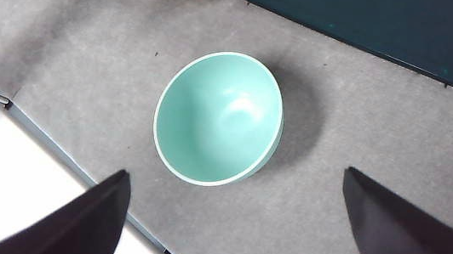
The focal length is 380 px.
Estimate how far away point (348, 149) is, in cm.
33.3
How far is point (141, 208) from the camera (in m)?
0.385
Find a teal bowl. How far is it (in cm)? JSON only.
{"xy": [219, 110], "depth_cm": 38.7}
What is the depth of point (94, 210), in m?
0.096
